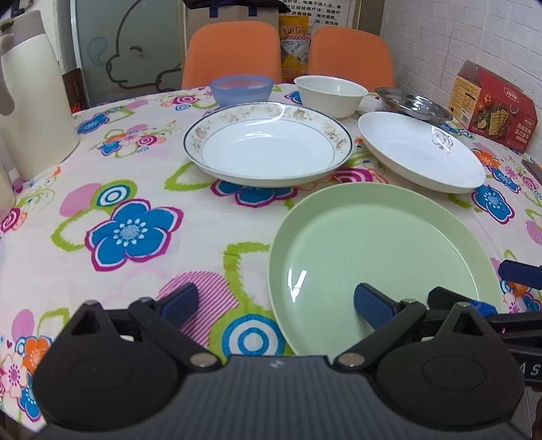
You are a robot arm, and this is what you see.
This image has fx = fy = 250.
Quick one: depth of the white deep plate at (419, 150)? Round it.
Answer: Close to 31 centimetres.
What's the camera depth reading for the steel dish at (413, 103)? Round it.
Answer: Depth: 38 centimetres.
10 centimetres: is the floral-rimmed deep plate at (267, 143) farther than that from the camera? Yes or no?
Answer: yes
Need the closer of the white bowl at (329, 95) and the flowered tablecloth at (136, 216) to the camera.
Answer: Should be the flowered tablecloth.
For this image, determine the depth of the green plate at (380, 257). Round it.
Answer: About 18 centimetres.
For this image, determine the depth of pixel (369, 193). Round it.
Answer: The depth is 21 centimetres.
